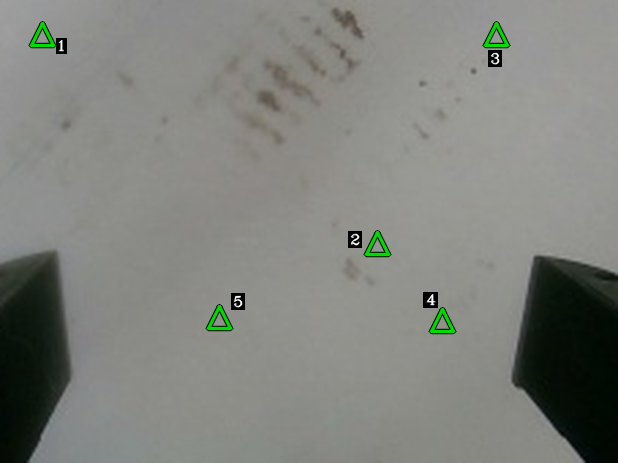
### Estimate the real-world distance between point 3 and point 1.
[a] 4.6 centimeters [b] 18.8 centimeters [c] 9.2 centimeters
b

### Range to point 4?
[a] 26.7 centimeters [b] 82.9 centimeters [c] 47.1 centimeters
a

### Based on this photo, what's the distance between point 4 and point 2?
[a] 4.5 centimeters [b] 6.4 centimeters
a

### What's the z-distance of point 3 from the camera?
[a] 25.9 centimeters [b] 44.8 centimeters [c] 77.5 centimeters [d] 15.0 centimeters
a

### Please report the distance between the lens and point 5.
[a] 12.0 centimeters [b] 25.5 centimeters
b

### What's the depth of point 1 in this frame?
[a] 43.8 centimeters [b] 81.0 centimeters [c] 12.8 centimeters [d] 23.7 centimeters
d

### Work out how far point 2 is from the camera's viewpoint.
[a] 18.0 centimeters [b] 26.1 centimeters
b

